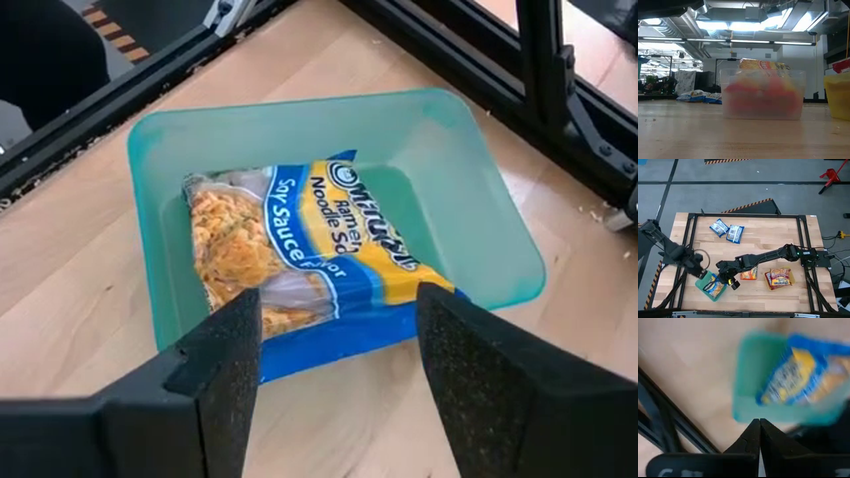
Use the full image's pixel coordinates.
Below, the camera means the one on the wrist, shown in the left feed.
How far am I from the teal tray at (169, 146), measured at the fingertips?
Something like 18.7cm.

